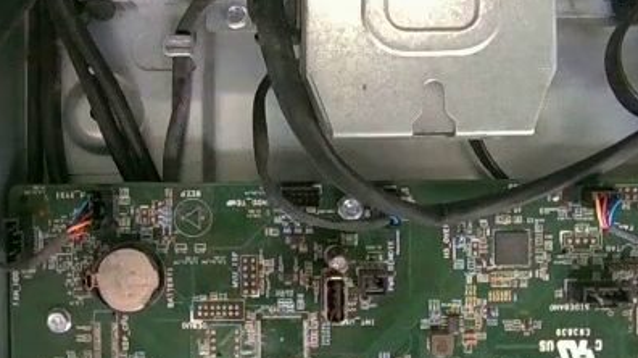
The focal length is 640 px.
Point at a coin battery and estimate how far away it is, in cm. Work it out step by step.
Pixel: (128, 274)
Opposite edges: (105, 302), (152, 255)
Apparent size = √((152 - 105)² + (302 - 255)²) = 66 px
Physical size ≈ 2.1 cm
Distance = focal length × physical size / apparent size = 640 × 2.1 / 66 = 20.4 cm
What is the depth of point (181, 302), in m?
0.206
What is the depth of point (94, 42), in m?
0.210
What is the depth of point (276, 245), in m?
0.205
